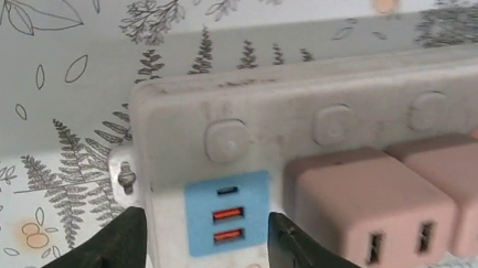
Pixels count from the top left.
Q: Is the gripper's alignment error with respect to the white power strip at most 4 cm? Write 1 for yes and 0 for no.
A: 1
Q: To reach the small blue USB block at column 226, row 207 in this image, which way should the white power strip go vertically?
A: down
